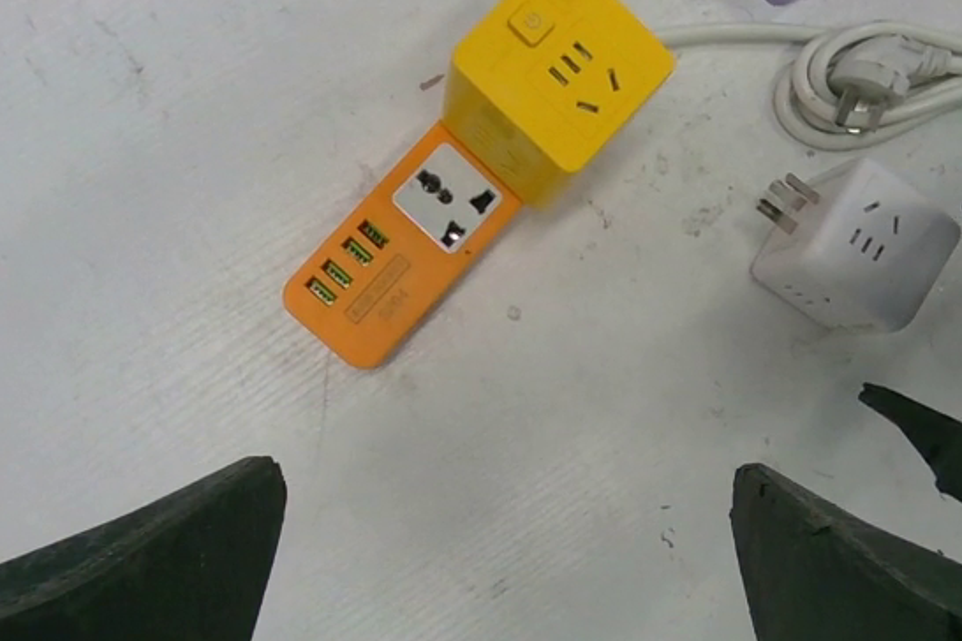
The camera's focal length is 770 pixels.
Scanning the picture left to right like English text, which would you reach first, the orange power strip or the yellow cube adapter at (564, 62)? -> The orange power strip.
If the yellow cube adapter drifted to the right in the image and the orange power strip didn't move, would the two get closer horizontally? -> No.
Going from the bottom of the image toward the top, which do you get to later: the yellow cube adapter or the orange power strip? -> The yellow cube adapter.
Which half of the photo, right or left, would you crop off to get rid of the plug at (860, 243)? -> Right.
Suppose the plug and a cup placed at the exact middle of the image trade positions. Which way does the plug travel, right or left? -> Left.
